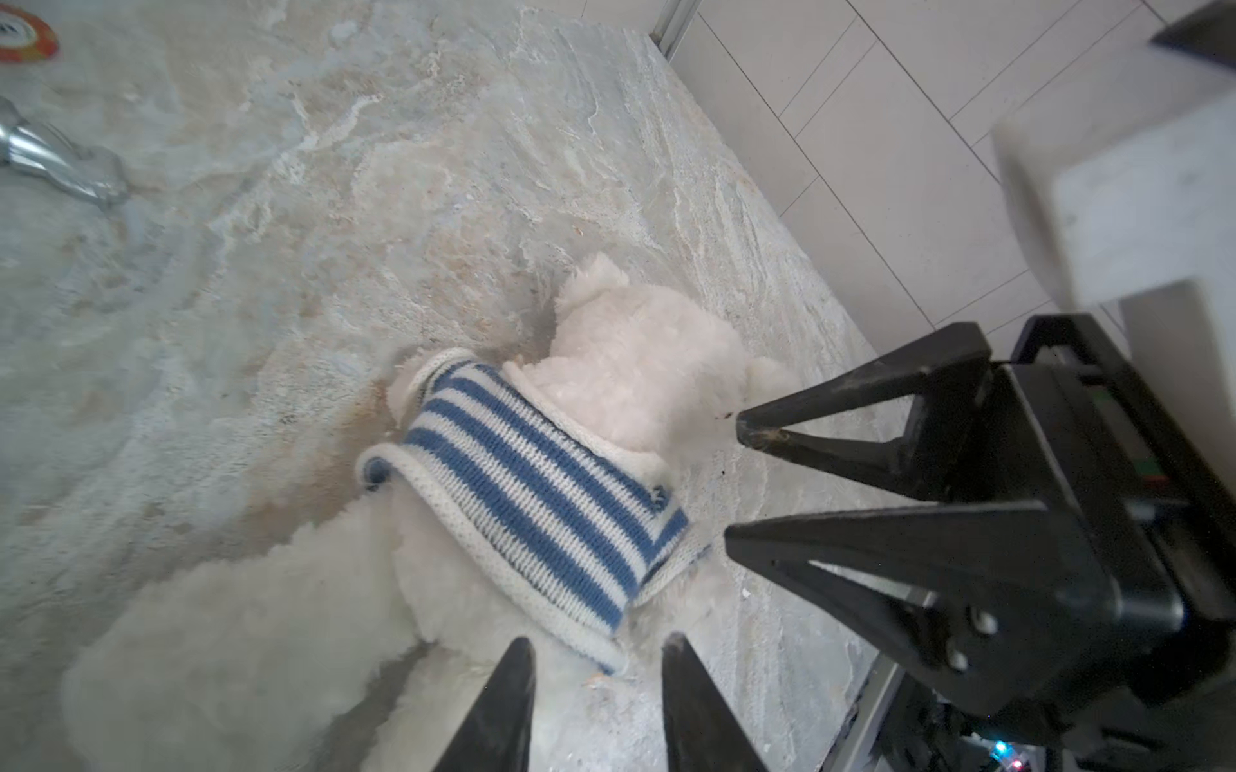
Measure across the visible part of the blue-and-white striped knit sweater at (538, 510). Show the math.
Real size ~ 11.5 cm
Edge pixels: (413, 420), (645, 586)
Size in pixels = sqrt((645 - 413)**2 + (586 - 420)**2) = 285 px
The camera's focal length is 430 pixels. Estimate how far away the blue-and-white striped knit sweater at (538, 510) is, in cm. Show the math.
Depth = focal length * real size / size in pixels = 430 * 11.5 / 285 = 17.4 cm
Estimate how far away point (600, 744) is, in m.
0.224
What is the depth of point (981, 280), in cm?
49.8
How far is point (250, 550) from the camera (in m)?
0.192
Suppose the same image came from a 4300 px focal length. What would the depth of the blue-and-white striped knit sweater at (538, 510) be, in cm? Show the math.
Depth = focal length * real size / size in pixels = 4300 * 11.5 / 285 = 173.5 cm
